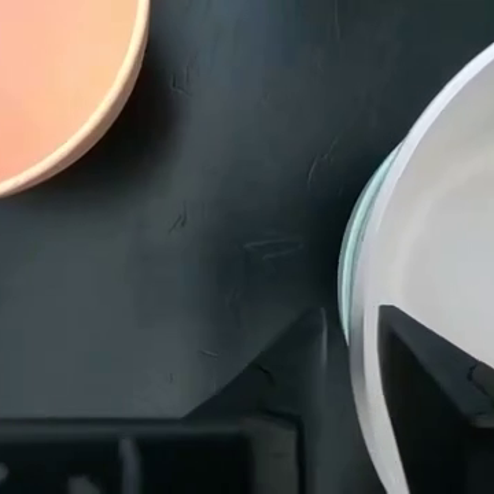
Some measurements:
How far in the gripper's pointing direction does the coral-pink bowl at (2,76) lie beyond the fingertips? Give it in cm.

11.3

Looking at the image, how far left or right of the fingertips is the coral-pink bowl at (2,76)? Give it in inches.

left by 5.8

